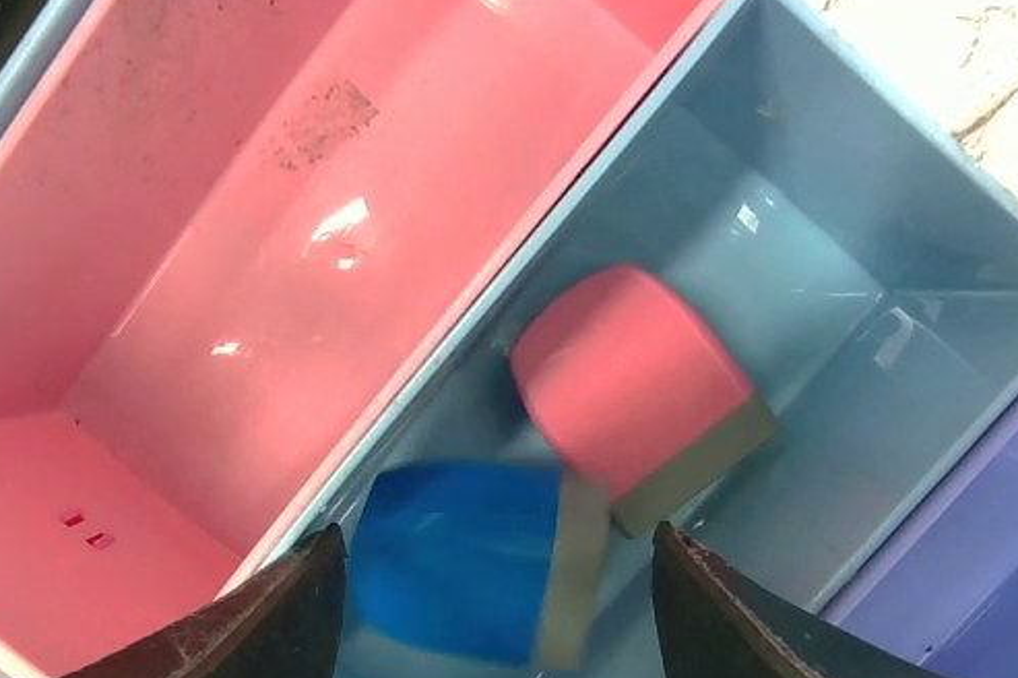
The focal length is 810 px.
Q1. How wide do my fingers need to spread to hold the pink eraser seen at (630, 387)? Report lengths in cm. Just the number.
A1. 4.1

